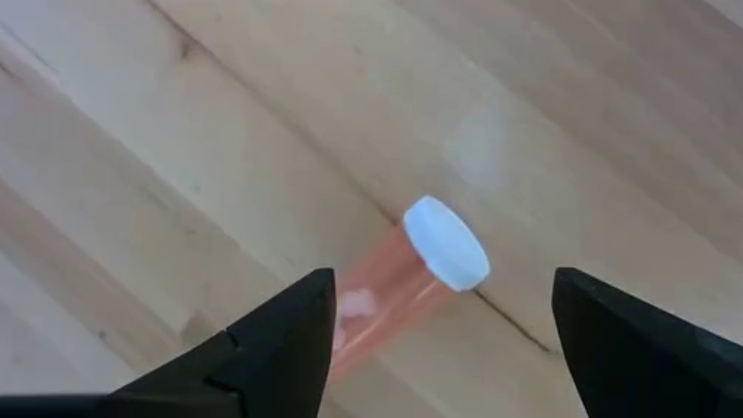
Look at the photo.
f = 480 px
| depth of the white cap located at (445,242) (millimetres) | 127 |
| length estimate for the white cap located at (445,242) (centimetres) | 3 |
